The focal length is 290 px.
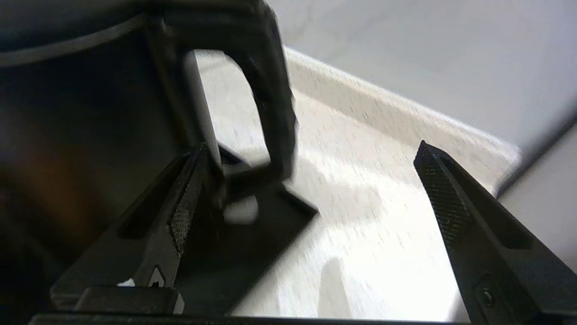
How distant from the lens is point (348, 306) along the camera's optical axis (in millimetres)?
227

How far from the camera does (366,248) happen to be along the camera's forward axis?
26.2 cm

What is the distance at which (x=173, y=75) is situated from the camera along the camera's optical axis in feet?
0.475

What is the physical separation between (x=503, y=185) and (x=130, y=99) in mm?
368

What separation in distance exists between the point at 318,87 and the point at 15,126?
12.48 inches

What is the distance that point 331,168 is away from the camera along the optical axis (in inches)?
12.77

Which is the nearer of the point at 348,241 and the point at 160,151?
the point at 160,151

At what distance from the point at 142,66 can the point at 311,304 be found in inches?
7.78

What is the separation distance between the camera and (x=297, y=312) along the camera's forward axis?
0.727 feet

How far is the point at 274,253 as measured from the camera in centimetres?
24.7

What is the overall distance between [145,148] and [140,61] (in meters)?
0.045

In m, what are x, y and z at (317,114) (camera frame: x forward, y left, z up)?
(0.386, -0.037, 0.069)

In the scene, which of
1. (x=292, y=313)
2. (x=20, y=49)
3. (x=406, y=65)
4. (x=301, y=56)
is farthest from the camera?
(x=301, y=56)

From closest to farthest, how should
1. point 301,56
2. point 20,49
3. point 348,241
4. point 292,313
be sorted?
point 20,49, point 292,313, point 348,241, point 301,56

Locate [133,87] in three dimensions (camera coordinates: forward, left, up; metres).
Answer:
(0.136, 0.073, 0.037)

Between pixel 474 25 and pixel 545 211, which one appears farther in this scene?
pixel 545 211

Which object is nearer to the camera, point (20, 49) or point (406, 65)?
point (20, 49)

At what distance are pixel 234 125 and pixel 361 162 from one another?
0.528ft

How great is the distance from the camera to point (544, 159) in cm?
28.6

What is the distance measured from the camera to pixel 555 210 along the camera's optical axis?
313mm

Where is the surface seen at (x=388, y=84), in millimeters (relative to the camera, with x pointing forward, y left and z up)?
(340, -116, 97)

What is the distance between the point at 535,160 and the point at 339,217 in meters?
0.208

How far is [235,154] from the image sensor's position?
325mm
